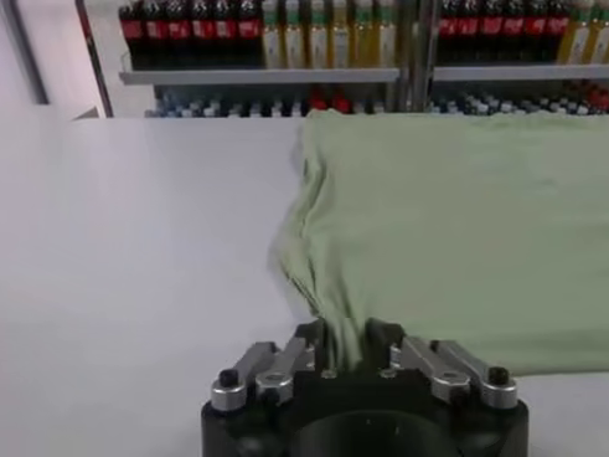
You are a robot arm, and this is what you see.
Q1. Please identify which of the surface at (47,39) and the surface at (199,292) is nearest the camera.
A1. the surface at (199,292)

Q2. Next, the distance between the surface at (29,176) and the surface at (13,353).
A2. about 238 millimetres

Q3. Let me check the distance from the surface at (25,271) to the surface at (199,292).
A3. about 123 millimetres

